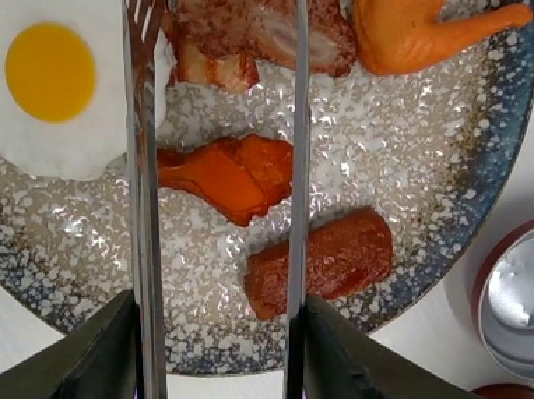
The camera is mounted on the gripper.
sideways offset the speckled plate at [418, 145] vs gripper
=> right: 3.6 inches
Which way is the fried egg at [42, 32] from the fingertips, left or right, and how far?
=> left: 2.9 inches
gripper pushed 10 inches where it points... still short of the fried egg at [42, 32]? Answer yes or no.
=> no
How far does the hand need to go straight ahead to be even with the speckled plate at [418, 145]?
=> 4.6 inches
